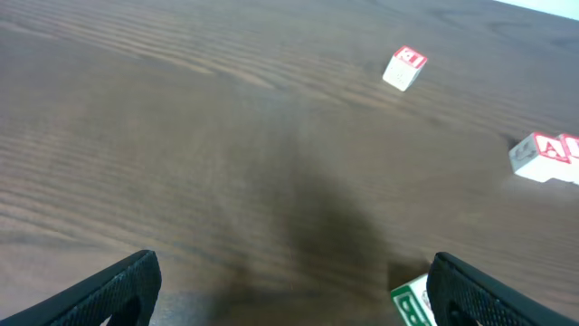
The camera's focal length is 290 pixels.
**A gripper starting at the camera moves straight at a fixed speed. Which of the white cube at (407, 62) or the pale cube at (409, 295) takes more time to reach?**
the white cube

**If this photo were flipped upside down, would the pale cube at (409, 295) appear above the white cube at (407, 62)?**
yes

